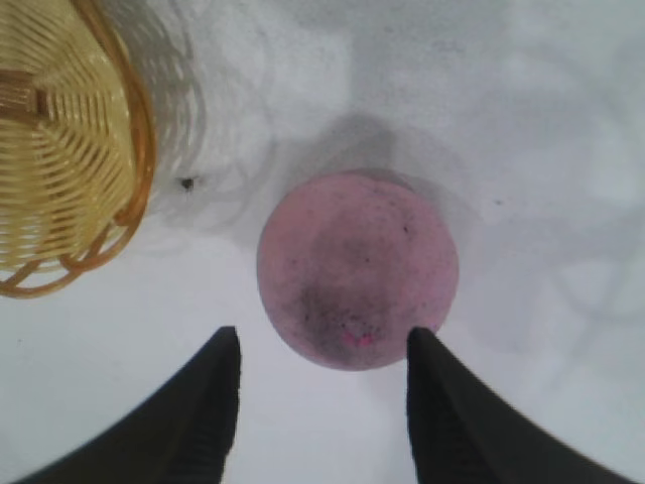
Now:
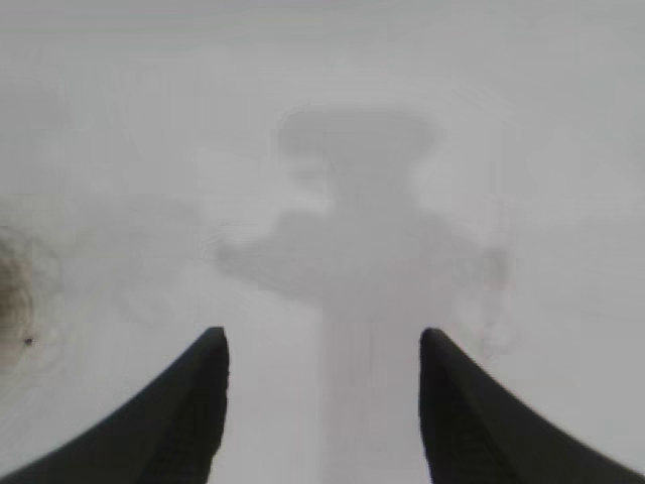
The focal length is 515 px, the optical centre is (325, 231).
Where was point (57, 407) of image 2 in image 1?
[215, 288]
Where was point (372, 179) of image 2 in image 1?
out of view
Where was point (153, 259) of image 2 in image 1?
[441, 93]
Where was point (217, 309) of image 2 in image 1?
[524, 209]
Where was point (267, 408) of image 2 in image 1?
[543, 374]
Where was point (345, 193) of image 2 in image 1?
out of view
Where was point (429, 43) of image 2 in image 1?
out of view
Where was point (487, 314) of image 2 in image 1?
out of view
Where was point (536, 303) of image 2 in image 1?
out of view
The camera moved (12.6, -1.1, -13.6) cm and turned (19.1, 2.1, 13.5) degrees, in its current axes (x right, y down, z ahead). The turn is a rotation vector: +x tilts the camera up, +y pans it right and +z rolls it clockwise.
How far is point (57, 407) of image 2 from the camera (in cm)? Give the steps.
In image 1: (215, 288)
Lens distortion: small
Without the rotation = (215, 288) rotated by (-19.1, -2.1, -13.5) degrees = (222, 506)
Disparity in x = 222 - 57 = 165 px
Pixels from centre = 222 - 325 = -103 px
Depth = (focal length * move right - pixels from centre * move ahead) / disparity = (515 * 12.6 - (-103) * (-13.6)) / 165 = (6489 - 1400.8) / 165 = 5088.2 / 165 = 30.8 cm
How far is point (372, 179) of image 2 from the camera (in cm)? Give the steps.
In image 1: out of view, so can't triangulate
Estimated depth: about 30.0 cm
